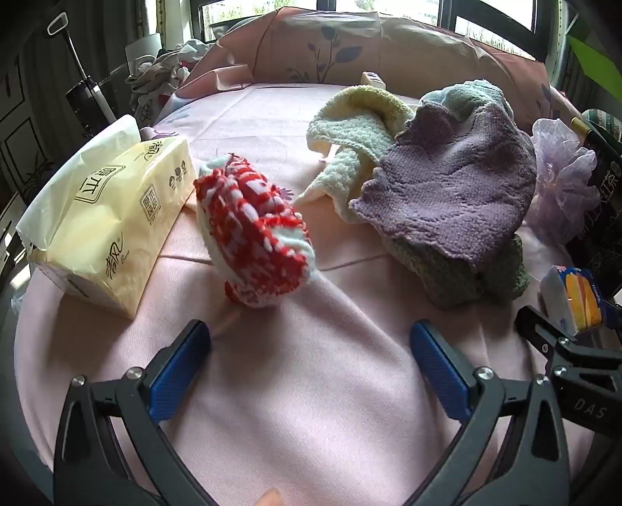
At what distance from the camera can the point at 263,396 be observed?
0.09m

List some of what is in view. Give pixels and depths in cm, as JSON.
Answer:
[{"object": "pink bedsheet", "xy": [311, 389], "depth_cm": 8.8}, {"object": "cream towel", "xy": [358, 129], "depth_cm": 14.9}, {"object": "large yellow tissue pack", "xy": [113, 226], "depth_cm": 8.6}]

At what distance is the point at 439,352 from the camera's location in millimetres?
78

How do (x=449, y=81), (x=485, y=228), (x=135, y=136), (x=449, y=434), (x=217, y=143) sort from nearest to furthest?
(x=449, y=434) < (x=485, y=228) < (x=135, y=136) < (x=217, y=143) < (x=449, y=81)

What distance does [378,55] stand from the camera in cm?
35.9

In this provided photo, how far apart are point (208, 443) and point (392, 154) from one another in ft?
0.60

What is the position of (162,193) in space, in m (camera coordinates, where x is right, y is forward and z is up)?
(-0.094, 0.126, 0.039)

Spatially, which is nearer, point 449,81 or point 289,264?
point 289,264

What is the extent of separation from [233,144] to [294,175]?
8.8 cm

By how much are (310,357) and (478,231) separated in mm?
100

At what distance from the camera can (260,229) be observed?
8.2 cm

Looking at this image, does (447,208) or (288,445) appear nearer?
(288,445)

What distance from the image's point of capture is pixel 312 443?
7.2cm

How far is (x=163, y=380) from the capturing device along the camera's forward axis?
2.47 inches

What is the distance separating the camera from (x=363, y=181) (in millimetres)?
139

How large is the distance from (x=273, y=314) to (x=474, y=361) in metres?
0.10

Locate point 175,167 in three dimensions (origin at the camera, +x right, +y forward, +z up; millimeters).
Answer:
(-93, 135, 60)

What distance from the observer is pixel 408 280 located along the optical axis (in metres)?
0.12
